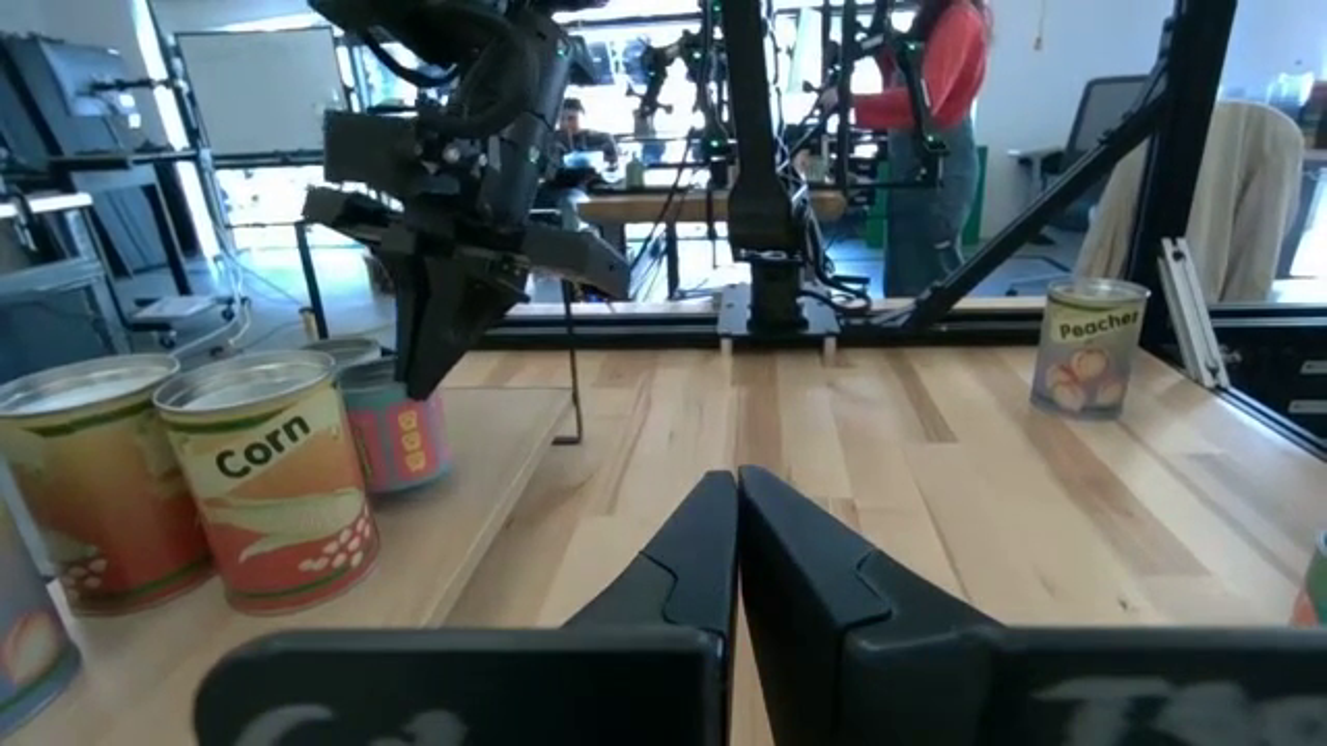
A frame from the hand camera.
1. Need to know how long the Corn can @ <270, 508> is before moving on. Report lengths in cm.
11.4 centimetres
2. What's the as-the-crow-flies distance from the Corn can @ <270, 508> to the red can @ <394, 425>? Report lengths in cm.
7.8 centimetres
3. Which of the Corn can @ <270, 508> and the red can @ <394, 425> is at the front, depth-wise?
The Corn can
